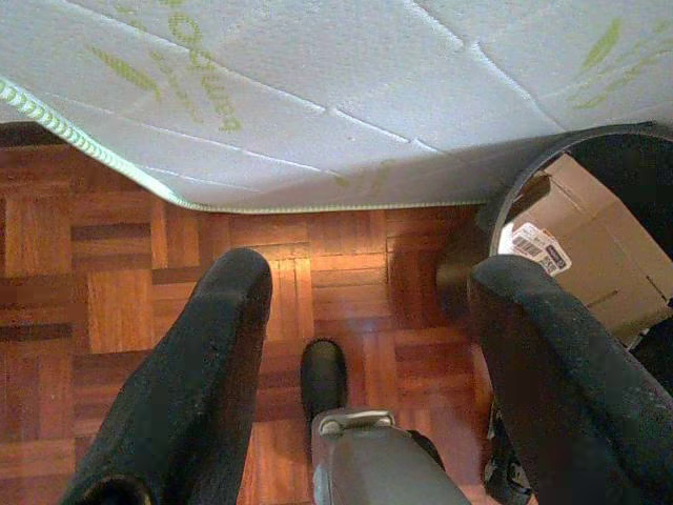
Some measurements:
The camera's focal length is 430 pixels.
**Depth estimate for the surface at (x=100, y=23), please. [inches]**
8.0 in

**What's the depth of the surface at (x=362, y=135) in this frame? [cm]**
35.9 cm

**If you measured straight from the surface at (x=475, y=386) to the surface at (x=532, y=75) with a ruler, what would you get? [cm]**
51.9 cm

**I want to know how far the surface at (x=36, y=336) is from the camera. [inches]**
25.2 in

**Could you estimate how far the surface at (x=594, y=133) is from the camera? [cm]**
37.8 cm

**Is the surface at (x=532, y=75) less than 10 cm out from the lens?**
no

